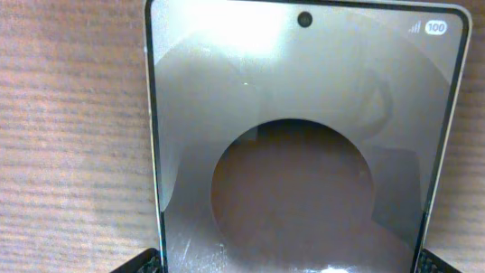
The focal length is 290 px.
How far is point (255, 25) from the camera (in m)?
0.075
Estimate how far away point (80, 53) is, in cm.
8.5
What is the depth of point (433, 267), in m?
0.081
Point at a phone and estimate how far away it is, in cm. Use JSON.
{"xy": [305, 87], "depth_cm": 7.9}
